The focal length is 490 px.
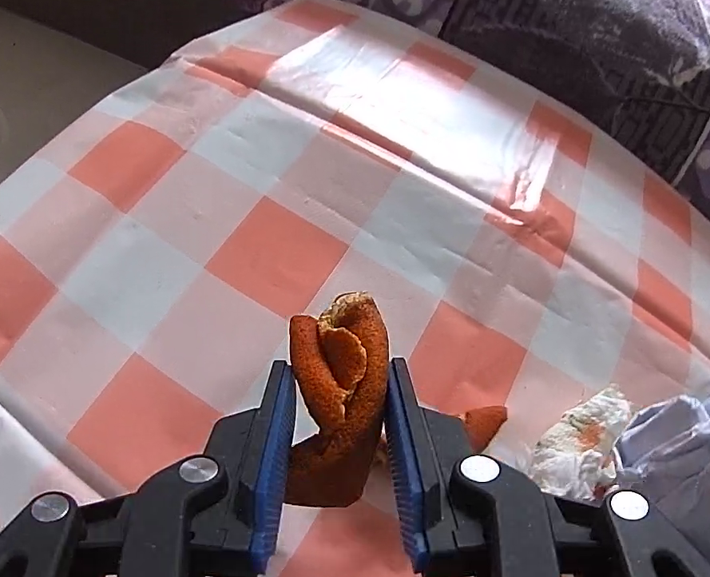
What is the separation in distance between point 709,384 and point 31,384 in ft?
1.306

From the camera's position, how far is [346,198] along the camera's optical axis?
27.9 cm

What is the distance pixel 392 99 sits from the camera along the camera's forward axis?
0.328 m

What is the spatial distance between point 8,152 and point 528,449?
2.436ft

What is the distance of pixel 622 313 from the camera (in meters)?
0.273

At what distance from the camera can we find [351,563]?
19.3 cm

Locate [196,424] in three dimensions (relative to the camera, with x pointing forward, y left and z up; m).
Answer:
(0.210, 0.071, -0.063)

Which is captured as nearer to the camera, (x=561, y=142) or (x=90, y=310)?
(x=90, y=310)

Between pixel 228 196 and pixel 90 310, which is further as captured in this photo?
pixel 228 196

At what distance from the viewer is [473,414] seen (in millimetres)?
234

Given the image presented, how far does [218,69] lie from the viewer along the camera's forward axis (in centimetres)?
31.5

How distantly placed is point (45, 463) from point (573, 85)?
0.473 meters

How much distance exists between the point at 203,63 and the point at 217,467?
0.320m

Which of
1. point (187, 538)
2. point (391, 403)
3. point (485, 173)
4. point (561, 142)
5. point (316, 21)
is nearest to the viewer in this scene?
point (187, 538)

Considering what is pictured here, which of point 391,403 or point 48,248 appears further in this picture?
point 48,248

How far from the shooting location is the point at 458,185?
0.293 meters

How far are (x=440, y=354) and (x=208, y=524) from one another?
0.631 feet

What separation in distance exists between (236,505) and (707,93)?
48.4 cm

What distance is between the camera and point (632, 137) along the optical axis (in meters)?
0.387

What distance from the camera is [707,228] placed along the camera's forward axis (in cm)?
35.5

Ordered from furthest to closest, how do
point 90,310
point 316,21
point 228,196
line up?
point 316,21, point 228,196, point 90,310

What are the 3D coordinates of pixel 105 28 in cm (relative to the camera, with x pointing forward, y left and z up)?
(62.7, 39.4, 40.6)

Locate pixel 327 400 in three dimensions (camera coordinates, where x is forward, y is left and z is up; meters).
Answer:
(0.106, 0.006, -0.025)
